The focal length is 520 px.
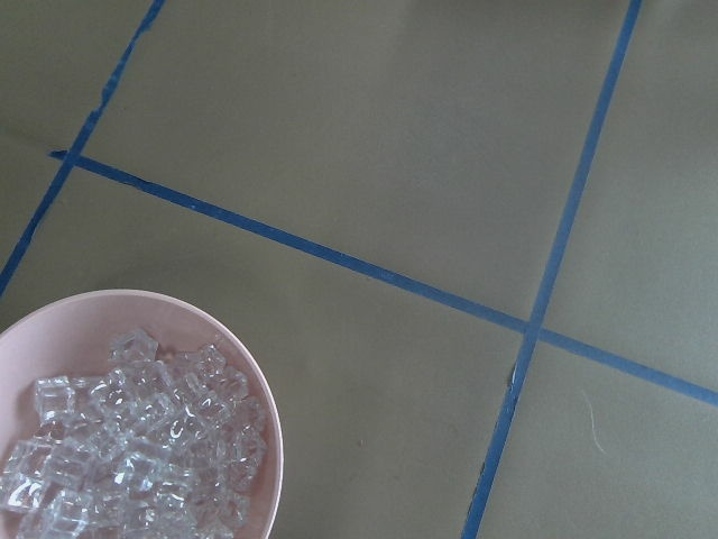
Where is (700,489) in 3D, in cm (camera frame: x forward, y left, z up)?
(37.9, -25.0, -16.3)

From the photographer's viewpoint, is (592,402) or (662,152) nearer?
(592,402)

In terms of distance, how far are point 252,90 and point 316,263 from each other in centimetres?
16.4

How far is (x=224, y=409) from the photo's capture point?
13.67 inches

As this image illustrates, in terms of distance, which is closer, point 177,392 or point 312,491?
point 177,392

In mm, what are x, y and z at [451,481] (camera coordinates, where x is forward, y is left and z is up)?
(378, -66, -156)

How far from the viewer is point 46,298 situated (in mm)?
406

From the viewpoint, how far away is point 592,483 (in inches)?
14.92

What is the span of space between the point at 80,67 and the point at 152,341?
0.864 ft

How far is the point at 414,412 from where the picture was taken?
38.9cm

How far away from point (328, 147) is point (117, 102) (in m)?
0.19

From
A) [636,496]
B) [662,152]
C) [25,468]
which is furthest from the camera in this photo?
[662,152]

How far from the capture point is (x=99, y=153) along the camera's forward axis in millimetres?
434

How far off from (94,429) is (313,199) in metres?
0.23

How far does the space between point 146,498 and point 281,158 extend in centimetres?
26.9

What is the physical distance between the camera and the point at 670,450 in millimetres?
385

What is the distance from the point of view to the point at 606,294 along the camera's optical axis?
411mm

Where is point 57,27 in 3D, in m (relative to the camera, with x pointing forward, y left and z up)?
(0.461, 0.270, 0.215)

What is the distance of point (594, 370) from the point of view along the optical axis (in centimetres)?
39.7

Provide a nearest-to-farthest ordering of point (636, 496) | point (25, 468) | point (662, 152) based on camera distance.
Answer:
point (25, 468), point (636, 496), point (662, 152)

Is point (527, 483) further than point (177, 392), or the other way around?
point (527, 483)

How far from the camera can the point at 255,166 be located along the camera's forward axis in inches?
17.02

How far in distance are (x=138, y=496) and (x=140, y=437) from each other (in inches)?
1.44
